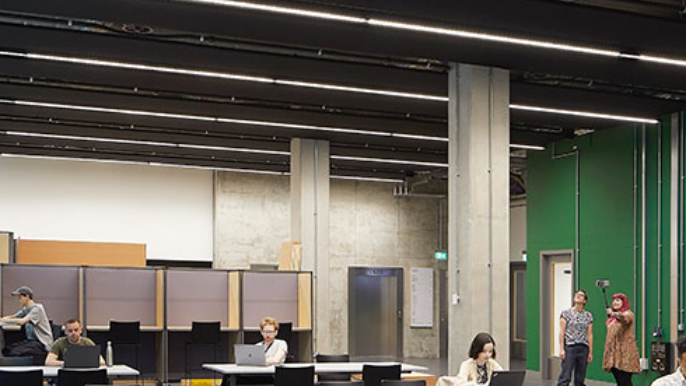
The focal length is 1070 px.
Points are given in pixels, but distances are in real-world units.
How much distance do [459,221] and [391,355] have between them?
13262 mm

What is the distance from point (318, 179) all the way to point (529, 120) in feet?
15.5

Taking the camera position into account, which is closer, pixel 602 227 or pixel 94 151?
pixel 602 227

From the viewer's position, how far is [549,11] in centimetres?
1020

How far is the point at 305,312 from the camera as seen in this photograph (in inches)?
760

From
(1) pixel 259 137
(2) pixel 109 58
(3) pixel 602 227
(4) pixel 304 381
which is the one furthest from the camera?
(1) pixel 259 137

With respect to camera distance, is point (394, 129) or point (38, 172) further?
point (38, 172)

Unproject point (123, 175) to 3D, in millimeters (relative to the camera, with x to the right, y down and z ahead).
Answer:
(-4823, -367, 25383)

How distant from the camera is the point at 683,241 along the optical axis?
15192 mm

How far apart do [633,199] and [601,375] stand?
287cm

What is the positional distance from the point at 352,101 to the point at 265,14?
5019 mm

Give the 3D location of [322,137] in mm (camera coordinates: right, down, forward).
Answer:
(-323, -991, 19808)

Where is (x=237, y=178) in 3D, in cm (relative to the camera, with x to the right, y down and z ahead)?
(-240, -33, 2600)

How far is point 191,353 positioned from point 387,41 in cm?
954

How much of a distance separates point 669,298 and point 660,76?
4.05 m

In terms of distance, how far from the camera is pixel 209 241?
25.9 metres

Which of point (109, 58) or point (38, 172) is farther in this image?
point (38, 172)

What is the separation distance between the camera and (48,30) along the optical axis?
12.6 metres

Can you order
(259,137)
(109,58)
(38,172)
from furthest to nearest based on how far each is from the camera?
(38,172)
(259,137)
(109,58)

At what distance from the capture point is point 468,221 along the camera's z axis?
13.1 meters

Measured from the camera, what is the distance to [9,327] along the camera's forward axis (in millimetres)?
15541

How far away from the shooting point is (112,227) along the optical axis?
25093 millimetres

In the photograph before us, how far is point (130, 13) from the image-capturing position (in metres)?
11.1
